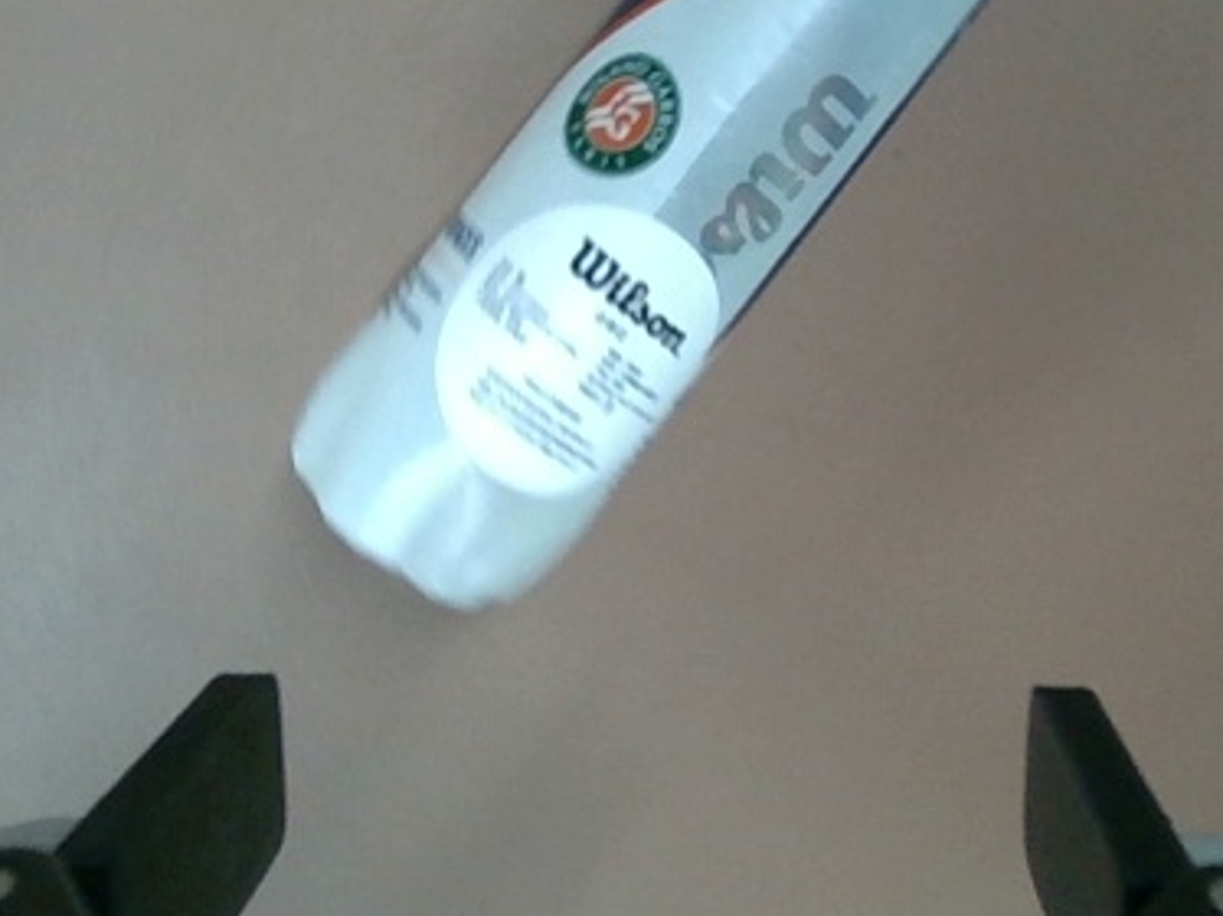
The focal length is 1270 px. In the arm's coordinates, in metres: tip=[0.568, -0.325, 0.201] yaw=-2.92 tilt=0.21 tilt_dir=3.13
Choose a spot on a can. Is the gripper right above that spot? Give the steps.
Can: pixel (475, 423)
Where the gripper would land: (572, 468)
Gap right in the image ≈ -0.023 m
Gap up in the image ≈ 0.013 m
Image right, in the arm's axes = (cos(yaw), sin(yaw)) = (cos(-2.92), sin(-2.92)) = (-0.976, -0.220)
Image up, in the arm's axes = (-sin(yaw), cos(yaw)) = (0.220, -0.976)
Move = gap right × image right + gap up × image up = -0.023 × (-0.976, -0.220) + 0.013 × (0.220, -0.976) = (0.025, -0.008) m
Target = tip + move = (0.568, -0.325) + (0.025, -0.008) = (0.593, -0.333) m
Distance to move = √(0.025² + (-0.008)²) = 0.026 m
Lined up (within 0.02 m)? 0.026 ≥ 0.02, so no
